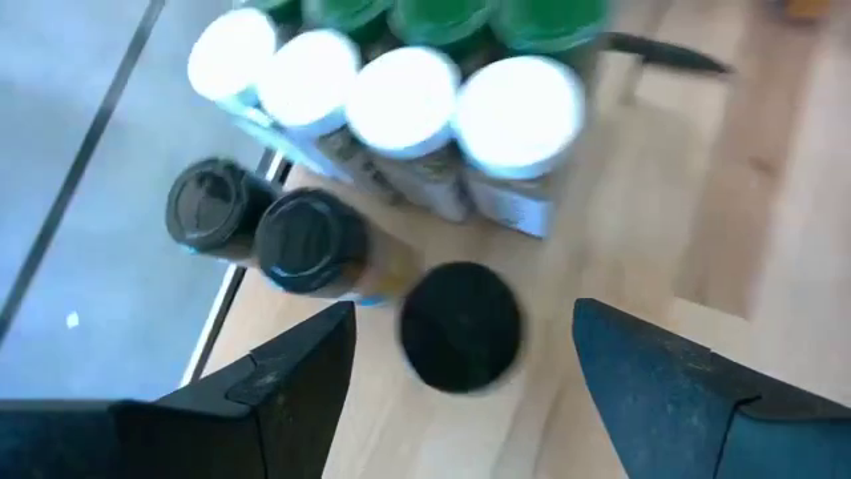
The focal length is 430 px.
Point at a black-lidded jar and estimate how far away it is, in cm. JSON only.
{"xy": [220, 194], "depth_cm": 17.8}
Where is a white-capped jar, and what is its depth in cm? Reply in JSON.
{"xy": [521, 97], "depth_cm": 14.9}
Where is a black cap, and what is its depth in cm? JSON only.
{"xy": [311, 230], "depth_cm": 16.0}
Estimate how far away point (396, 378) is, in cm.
24.8
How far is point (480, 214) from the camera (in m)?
0.25
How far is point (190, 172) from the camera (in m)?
0.18
